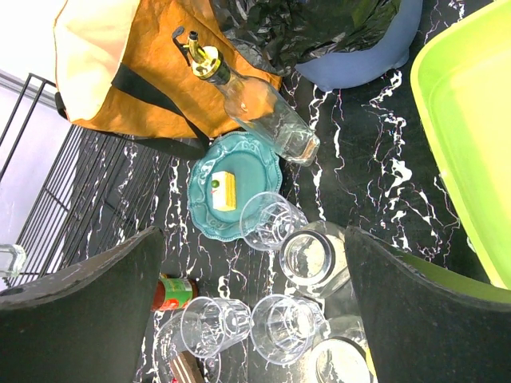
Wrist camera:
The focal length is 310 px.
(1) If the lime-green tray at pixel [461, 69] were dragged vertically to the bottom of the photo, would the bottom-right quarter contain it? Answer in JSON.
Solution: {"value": "yes"}
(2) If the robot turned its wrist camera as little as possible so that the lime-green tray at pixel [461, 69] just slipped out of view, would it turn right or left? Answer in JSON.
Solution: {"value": "left"}
